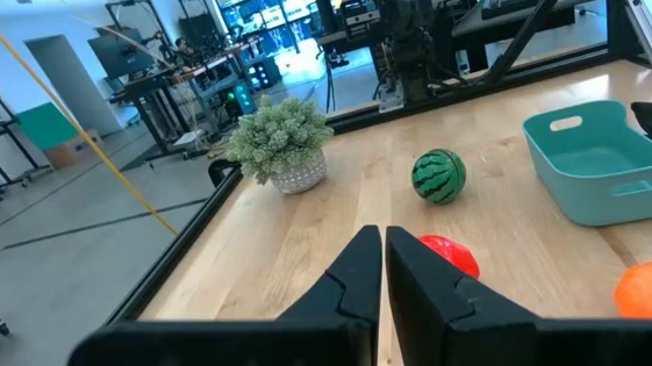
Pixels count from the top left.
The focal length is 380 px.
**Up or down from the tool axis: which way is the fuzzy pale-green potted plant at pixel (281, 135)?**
down

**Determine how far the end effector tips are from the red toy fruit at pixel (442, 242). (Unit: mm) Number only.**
222

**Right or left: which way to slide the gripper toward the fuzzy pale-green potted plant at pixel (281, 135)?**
left

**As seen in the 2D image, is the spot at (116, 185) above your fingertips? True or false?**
true

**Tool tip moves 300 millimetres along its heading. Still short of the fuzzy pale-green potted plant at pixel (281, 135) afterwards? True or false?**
true

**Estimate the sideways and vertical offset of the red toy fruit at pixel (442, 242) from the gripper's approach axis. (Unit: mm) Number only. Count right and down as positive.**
67, 103

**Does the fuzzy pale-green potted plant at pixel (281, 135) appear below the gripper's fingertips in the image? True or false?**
false

